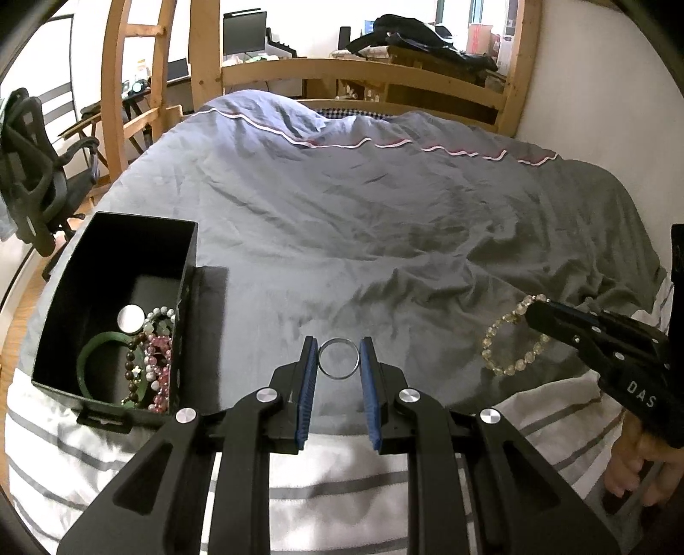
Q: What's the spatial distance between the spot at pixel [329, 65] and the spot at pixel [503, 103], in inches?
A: 26.7 in
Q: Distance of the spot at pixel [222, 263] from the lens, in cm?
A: 26.2 cm
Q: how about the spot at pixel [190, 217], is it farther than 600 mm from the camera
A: no
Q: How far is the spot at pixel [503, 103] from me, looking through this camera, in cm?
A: 69.4 cm
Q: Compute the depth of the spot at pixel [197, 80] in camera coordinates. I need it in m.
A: 0.514 m
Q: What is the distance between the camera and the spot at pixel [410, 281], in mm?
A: 261 mm
